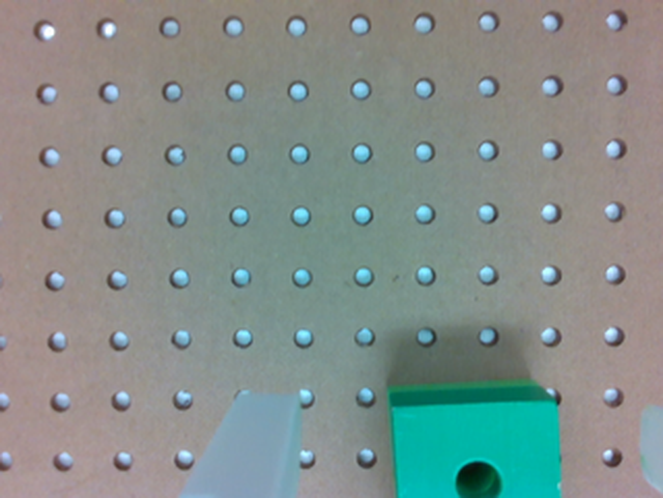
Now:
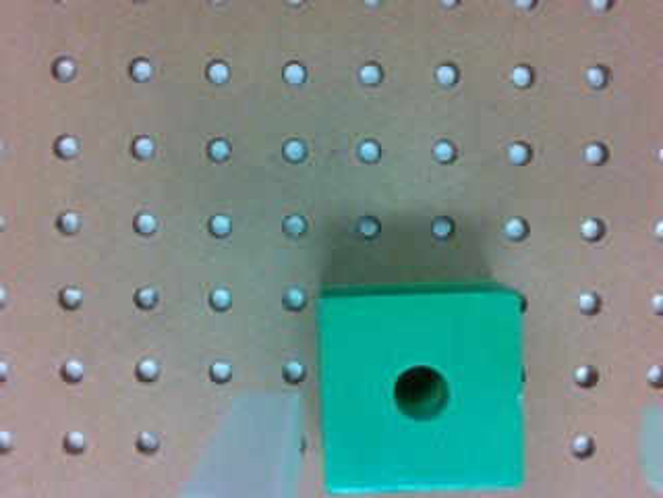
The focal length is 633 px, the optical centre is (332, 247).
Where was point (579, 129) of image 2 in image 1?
[599, 255]
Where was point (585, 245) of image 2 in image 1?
[608, 349]
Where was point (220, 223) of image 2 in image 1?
[303, 335]
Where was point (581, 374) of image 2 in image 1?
[607, 455]
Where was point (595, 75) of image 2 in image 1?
[612, 209]
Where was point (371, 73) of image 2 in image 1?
[425, 212]
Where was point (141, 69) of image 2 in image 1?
[239, 215]
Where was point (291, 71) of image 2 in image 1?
[359, 212]
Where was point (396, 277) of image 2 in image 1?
[450, 378]
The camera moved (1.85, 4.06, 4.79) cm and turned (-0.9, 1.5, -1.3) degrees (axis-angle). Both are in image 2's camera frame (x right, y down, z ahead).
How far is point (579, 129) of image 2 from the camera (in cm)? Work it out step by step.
Same point in image 1: (599, 255)
Lens distortion: small
Corrected for the turn = (599, 255) rotated by (0.9, -1.5, 1.3) degrees = (580, 251)
Shift in y = 251 - 129 = 122 px
Pixels from centre = 251 - 247 = 4 px
Depth = (focal length * move down - pixels from centre * move ahead) / shift = (633 * 4.06 - 4 * 4.79) / 122 = (2569.98 - 19.16) / 122 = 2550.82 / 122 = 20.9 cm
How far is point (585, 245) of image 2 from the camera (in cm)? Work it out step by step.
Same point in image 1: (608, 349)
Lens distortion: small
Corrected for the turn = (608, 349) rotated by (0.9, -1.5, 1.3) degrees = (586, 344)
Shift in y = 344 - 245 = 99 px
Pixels from centre = 344 - 247 = 97 px
Depth = (focal length * move down - pixels from centre * move ahead) / shift = (633 * 4.06 - 97 * 4.79) / 99 = (2569.98 - 464.63) / 99 = 2105.35 / 99 = 21.3 cm
